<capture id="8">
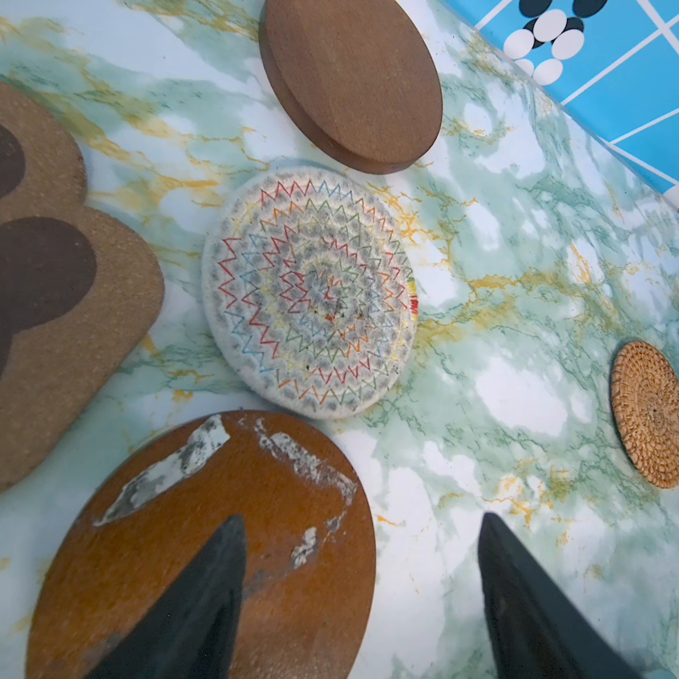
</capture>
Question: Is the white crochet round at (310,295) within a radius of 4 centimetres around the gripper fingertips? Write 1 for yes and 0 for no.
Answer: 0

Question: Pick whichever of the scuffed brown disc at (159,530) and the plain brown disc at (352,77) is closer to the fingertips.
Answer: scuffed brown disc

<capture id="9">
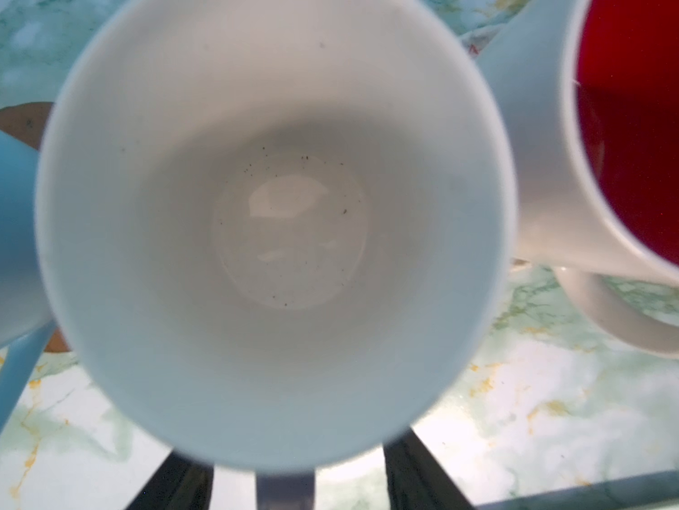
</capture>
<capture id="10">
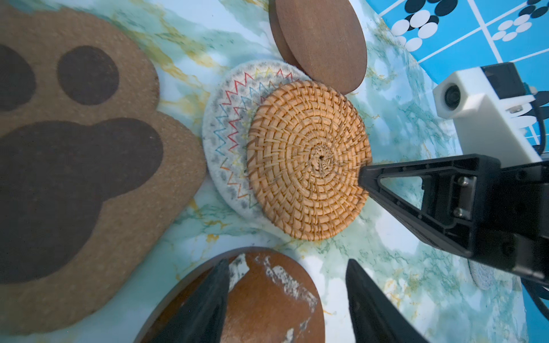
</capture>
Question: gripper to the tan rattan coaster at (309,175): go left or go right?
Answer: right

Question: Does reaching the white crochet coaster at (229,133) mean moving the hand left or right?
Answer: left

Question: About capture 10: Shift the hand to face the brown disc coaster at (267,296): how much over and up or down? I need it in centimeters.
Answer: left 1.0 and down 2.6

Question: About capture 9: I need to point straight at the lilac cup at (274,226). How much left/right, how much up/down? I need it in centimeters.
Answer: left 0.8 and up 3.8

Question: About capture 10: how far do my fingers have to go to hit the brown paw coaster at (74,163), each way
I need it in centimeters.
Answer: left 8.5, up 5.2 and forward 0.8

